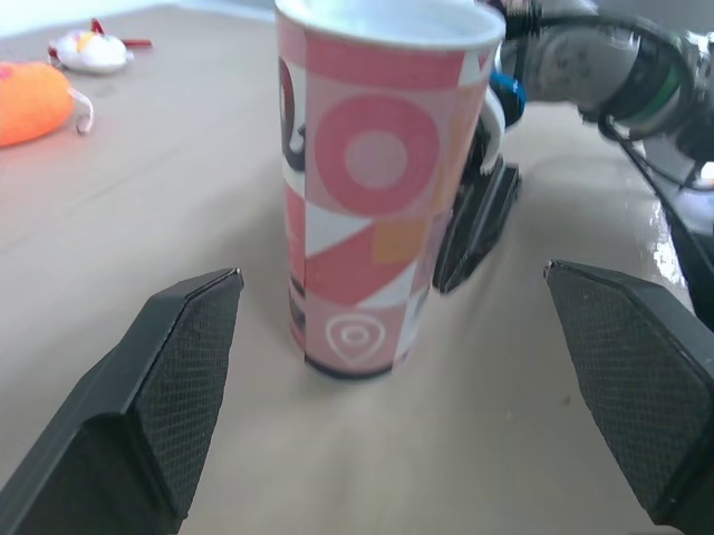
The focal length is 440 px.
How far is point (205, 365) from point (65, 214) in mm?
243

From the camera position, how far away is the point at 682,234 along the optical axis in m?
0.312

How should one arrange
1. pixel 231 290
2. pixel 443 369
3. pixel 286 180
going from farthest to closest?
pixel 443 369 > pixel 286 180 > pixel 231 290

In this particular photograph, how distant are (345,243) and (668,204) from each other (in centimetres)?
30.5

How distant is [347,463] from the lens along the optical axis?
0.537 ft

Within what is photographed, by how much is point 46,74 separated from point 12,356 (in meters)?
0.232

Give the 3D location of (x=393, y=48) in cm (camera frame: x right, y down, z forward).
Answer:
(0.8, -5.4, 10.7)

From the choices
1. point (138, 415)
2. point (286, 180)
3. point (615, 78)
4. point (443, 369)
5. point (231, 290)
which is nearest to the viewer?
point (138, 415)

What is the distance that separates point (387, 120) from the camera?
0.390ft

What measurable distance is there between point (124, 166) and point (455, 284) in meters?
0.259

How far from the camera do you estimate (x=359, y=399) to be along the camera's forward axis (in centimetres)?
18.5

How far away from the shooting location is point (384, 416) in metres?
0.180

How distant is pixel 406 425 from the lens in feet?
0.583

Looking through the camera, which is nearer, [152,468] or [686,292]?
[152,468]

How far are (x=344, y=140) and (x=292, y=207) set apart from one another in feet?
0.115

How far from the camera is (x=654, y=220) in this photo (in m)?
0.332

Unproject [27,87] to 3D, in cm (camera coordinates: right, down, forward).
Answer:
(-23.0, -12.5, 30.0)

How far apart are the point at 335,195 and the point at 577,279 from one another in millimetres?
73

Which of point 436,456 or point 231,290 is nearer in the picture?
point 231,290

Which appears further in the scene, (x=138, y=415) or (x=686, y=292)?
(x=686, y=292)

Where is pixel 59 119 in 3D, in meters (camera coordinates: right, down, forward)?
(-0.222, -0.110, 0.322)

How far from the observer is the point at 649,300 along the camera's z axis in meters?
0.072

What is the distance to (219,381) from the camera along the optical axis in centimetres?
8.5
